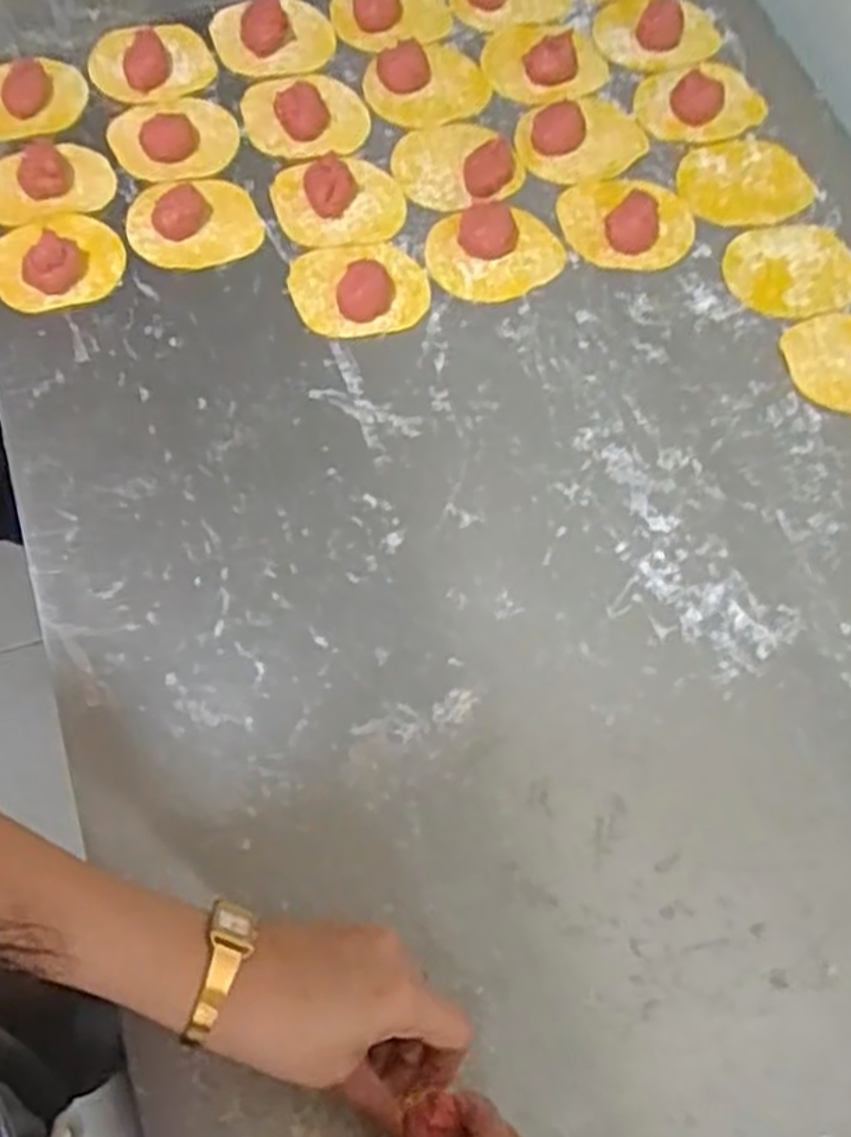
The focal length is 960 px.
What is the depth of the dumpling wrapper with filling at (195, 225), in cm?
63.9
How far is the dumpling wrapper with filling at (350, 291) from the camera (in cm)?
61.5
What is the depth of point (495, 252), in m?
0.620
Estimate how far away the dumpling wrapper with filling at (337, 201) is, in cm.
64.1
